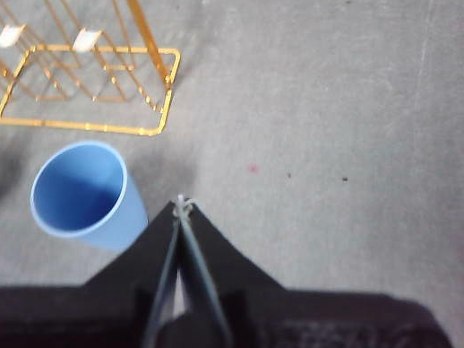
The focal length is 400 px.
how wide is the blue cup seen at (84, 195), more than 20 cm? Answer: no
